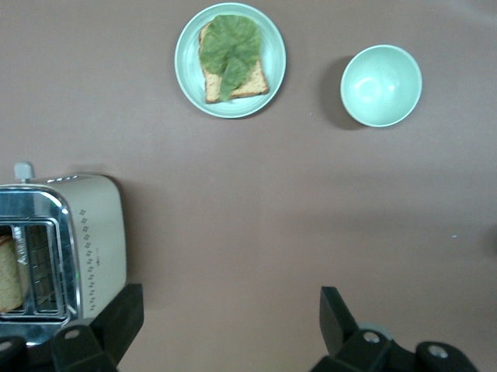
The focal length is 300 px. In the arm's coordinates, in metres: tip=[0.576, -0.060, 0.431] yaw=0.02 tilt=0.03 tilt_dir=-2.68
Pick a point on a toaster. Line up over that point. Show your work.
Toaster: pixel (64, 222)
Where the gripper would land: (252, 198)
Error right in the image ~ -0.265 m
Error up in the image ~ -0.008 m
Image right, in the arm's axes = (cos(yaw), sin(yaw)) = (cos(0.02), sin(0.02)) = (1.000, 0.020)
Image up, in the arm's axes = (-sin(yaw), cos(yaw)) = (-0.020, 1.000)
Move = error right * image right + error up * image up = -0.265 * (1.000, 0.020) + (-0.008) * (-0.020, 1.000) = (-0.265, -0.013) m
New position = tip + move = (0.576, -0.060) + (-0.265, -0.013) = (0.311, -0.073) m
Length of the move = sqrt((-0.265)**2 + (-0.013)**2) = 0.265 m
Lined up before moving (within 0.02 m)? 0.265 >= 0.02, so no
